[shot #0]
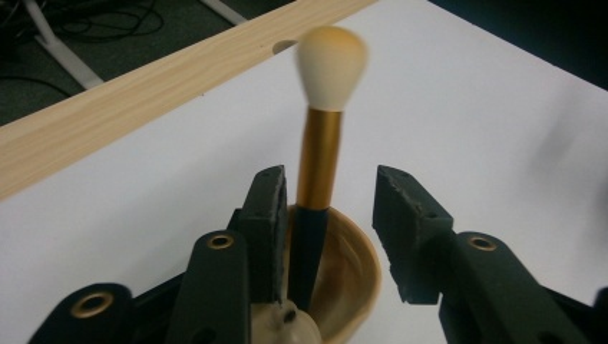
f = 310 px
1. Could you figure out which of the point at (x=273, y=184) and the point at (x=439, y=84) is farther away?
The point at (x=439, y=84)
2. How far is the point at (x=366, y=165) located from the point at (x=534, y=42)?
15.9 inches
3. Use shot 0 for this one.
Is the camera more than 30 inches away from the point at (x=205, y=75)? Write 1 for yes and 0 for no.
0
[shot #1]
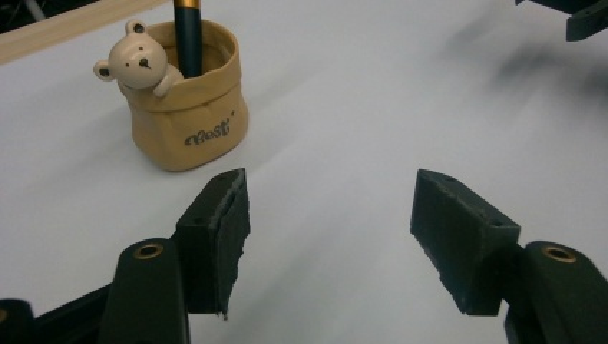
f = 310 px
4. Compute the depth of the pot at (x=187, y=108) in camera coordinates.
7.5 inches
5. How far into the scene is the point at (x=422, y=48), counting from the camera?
14.1 inches
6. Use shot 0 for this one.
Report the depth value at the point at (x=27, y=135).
10.8 inches
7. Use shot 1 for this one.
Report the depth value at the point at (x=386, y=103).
11.8 inches
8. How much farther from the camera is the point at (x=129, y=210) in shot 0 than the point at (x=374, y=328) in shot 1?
1.7 inches
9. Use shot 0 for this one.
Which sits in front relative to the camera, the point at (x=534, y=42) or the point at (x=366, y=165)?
The point at (x=366, y=165)
